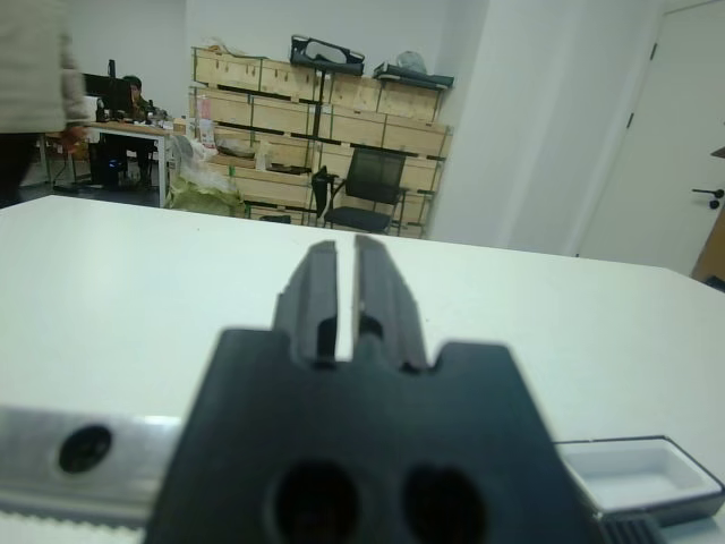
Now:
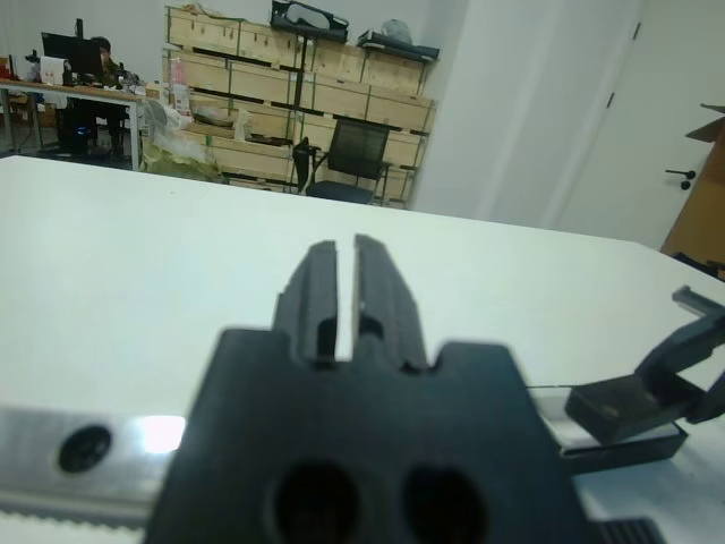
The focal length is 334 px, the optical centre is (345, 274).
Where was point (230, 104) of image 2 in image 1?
[252, 136]
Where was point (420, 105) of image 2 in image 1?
[436, 132]
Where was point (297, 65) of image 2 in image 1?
[315, 97]
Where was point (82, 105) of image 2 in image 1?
[113, 140]
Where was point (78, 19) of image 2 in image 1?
[111, 60]
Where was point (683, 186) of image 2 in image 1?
[712, 205]
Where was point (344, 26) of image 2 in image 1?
[361, 60]
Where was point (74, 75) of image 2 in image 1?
[106, 112]
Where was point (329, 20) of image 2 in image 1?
[345, 55]
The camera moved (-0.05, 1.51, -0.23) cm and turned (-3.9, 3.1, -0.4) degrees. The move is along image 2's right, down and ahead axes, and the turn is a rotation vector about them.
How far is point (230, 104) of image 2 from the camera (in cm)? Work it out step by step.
In image 1: (252, 136)
Lens distortion: small
With the camera's turn undone = (252, 136) rotated by (3.9, -3.1, 0.4) degrees = (230, 105)
Shift in y = 105 - 104 = 1 px, too small to triangulate
Depth ≈ 300.1 cm
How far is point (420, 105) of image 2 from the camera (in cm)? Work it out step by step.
In image 1: (436, 132)
Lens distortion: small
With the camera's turn undone = (436, 132) rotated by (3.9, -3.1, 0.4) degrees = (420, 107)
Shift in y = 107 - 105 = 2 px, too small to triangulate
Depth ≈ 286.3 cm
